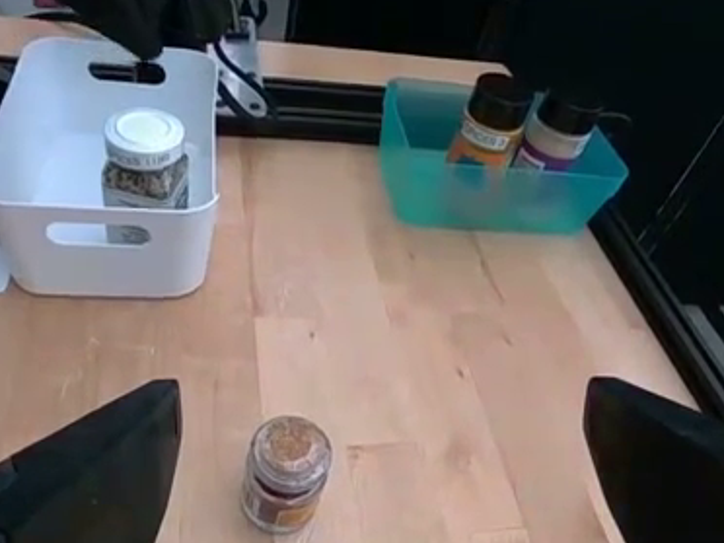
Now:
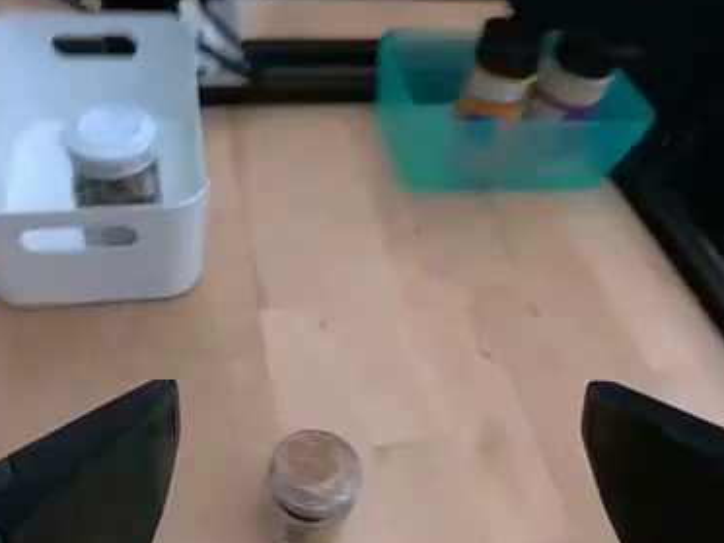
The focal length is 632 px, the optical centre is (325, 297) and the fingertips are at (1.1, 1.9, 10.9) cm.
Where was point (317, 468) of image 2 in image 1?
[292, 447]
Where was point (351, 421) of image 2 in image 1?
[330, 421]
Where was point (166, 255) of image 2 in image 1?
[174, 258]
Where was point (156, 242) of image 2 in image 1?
[167, 244]
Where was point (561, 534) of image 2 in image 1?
[516, 537]
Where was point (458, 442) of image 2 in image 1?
[427, 448]
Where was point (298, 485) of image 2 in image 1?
[275, 460]
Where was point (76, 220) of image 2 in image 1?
[99, 217]
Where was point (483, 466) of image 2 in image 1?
[449, 471]
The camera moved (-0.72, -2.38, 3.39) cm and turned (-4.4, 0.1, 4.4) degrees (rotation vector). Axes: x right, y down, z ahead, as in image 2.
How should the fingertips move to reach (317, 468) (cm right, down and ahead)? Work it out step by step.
Same point in image 1: (292, 447)
Lens distortion: small
Corrected for the turn = (292, 447) rotated by (4.4, -0.1, -4.4) degrees = (301, 399)
Parallax in y = 399 - 468 = -69 px
Pixels from centre = 399 - 297 = 102 px
Depth = (focal length · move down - pixels from centre · move ahead) / parallax = (632 · (-2.38) - 102 · 3.39) / (-69) = (-1504.16 - 345.78) / (-69) = -1849.94 / (-69) = 26.8 cm
Right of the camera = (x - centre x) · depth / focal length = (317 - 325) · 26.8 / 632 = -0.3 cm
Down from the camera = (y - centre y) · depth / focal length = (468 - 297) · 26.8 / 632 = 7.3 cm
Offset = (right, down, depth) - fingertips = (-0.3, 7.3, 26.8) - (1.1, 1.9, 10.9) = (-1.4, 5.4, 15.9) cm
Would the fingertips close on that exact spot? no
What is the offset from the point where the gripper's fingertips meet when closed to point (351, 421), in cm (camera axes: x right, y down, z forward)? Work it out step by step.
Same point in image 1: (330, 421)
Lens distortion: small
Corrected for the turn = (330, 421) rotated by (4.4, -0.1, -4.4) degrees = (336, 371)
Parallax in y = 371 - 421 = -50 px
Pixels from centre = 371 - 297 = 74 px
Depth = (focal length · move down - pixels from centre · move ahead) / parallax = (632 · (-2.38) - 74 · 3.39) / (-50) = (-1504.16 - 250.86) / (-50) = -1755.02 / (-50) = 35.1 cm
Right of the camera = (x - centre x) · depth / focal length = (351 - 325) · 35.1 / 632 = 1.4 cm
Down from the camera = (y - centre y) · depth / focal length = (421 - 297) · 35.1 / 632 = 6.9 cm
Offset = (right, down, depth) - fingertips = (1.4, 6.9, 35.1) - (1.1, 1.9, 10.9) = (0.3, 5.0, 24.2) cm
Would the fingertips close on that exact spot? no
